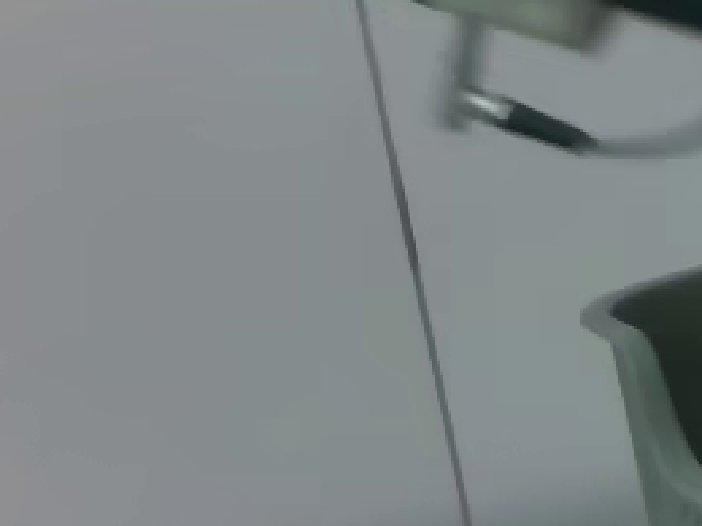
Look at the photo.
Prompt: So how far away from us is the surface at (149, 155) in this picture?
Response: 0.824 m

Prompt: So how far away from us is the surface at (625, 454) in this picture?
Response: 0.908 m

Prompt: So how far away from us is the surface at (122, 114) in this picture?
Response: 0.818 m

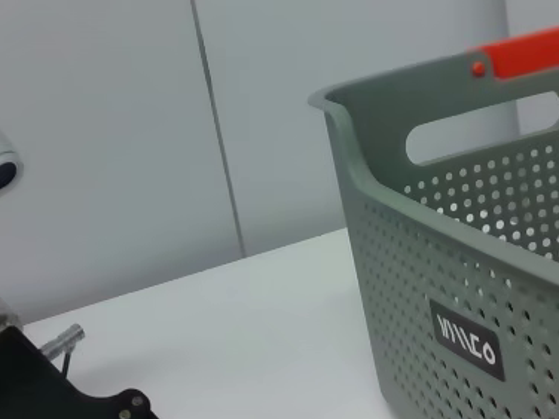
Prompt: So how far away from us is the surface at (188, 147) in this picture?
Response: 0.858 m

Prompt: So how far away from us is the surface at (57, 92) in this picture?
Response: 0.801 m

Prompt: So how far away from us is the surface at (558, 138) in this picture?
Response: 0.604 m

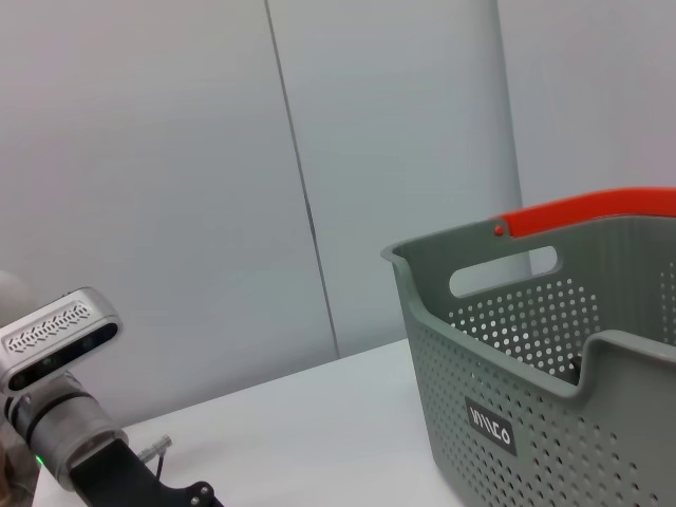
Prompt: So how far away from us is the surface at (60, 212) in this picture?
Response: 0.761 m

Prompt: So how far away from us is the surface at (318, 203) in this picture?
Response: 0.860 m

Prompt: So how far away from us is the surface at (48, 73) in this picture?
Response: 0.732 m

